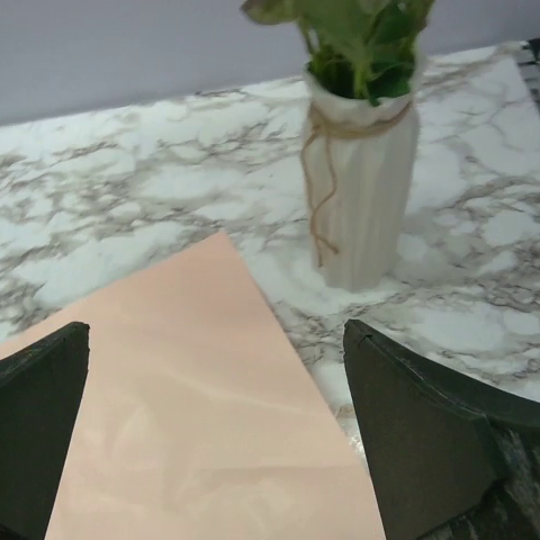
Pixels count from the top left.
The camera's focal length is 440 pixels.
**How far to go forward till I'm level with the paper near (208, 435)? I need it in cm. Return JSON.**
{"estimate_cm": 6.8}

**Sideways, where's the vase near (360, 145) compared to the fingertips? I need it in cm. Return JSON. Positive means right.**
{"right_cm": 8.6}

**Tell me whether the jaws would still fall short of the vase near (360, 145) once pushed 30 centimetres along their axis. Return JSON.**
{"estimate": false}

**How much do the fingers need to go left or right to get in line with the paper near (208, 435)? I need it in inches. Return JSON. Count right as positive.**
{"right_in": -0.6}

